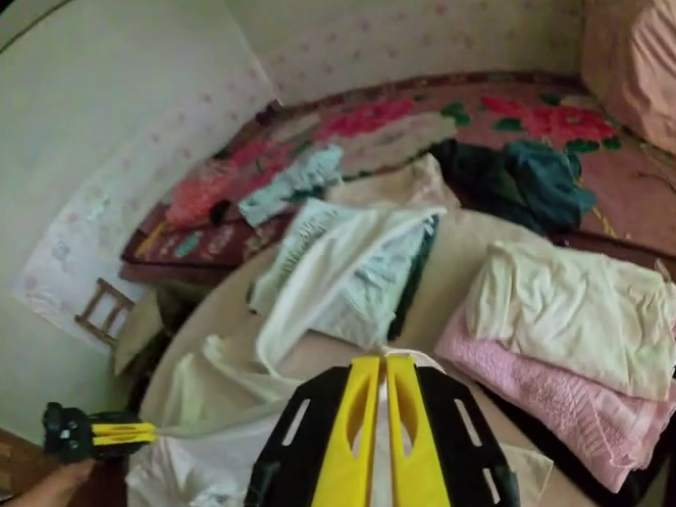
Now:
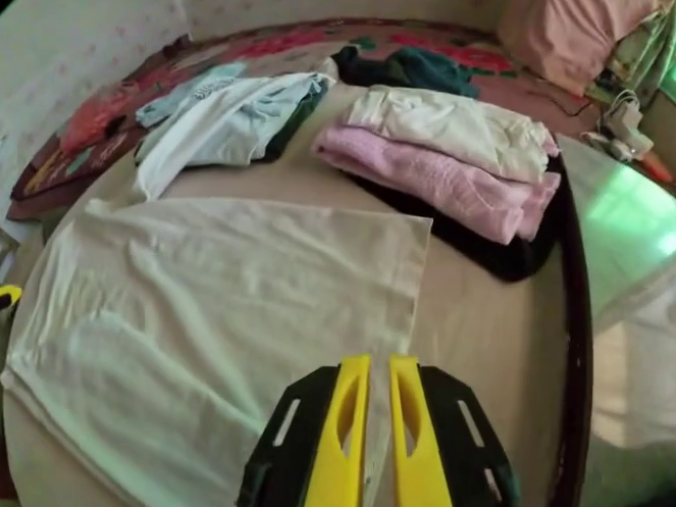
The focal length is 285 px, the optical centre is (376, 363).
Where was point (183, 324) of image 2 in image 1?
out of view
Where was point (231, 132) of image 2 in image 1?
[348, 308]
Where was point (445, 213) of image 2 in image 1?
[566, 446]
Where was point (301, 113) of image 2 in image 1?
[417, 270]
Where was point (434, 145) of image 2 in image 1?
[566, 365]
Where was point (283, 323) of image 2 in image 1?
out of view
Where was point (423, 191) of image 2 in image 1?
[549, 421]
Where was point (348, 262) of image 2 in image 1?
hidden
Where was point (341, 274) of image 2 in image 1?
hidden
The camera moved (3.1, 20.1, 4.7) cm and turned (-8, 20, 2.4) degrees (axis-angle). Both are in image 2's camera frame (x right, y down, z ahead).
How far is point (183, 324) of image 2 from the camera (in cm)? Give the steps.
In image 1: out of view, so can't triangulate
Depth by eye ~ 26.0 cm
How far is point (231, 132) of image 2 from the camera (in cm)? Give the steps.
In image 1: (348, 308)
Lens distortion: too large to triangulate
Depth by eye ~ 29.5 cm
